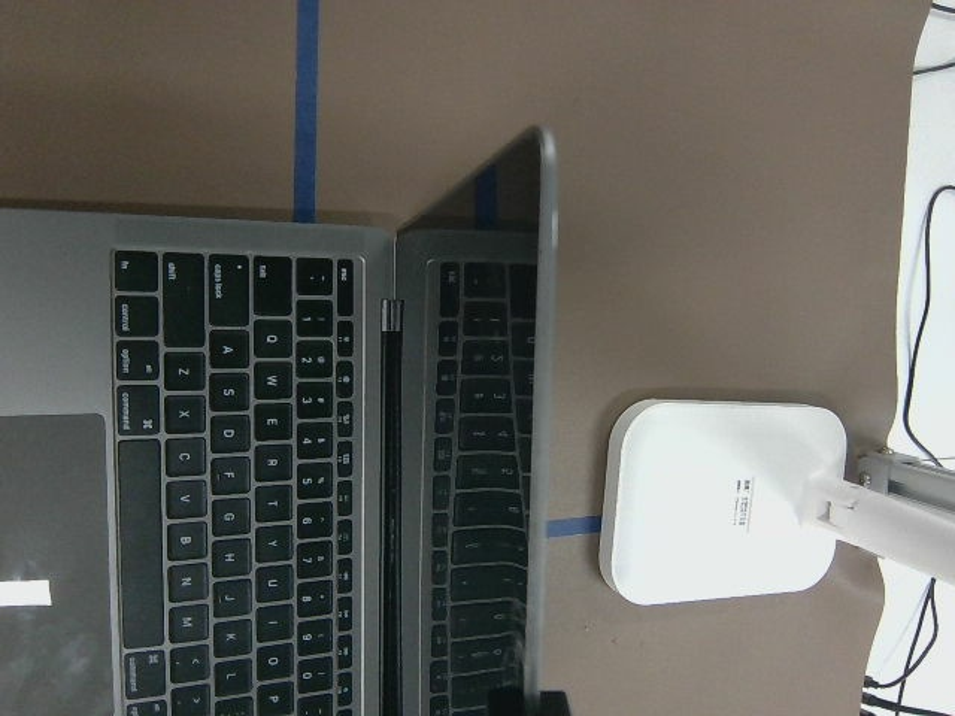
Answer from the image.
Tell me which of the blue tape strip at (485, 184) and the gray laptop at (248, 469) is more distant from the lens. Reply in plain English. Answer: Depth comparison of the blue tape strip at (485, 184) and the gray laptop at (248, 469): the farther is the gray laptop.
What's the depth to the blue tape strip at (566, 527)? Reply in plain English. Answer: In camera coordinates, the blue tape strip at (566, 527) has a depth of 39.5 cm.
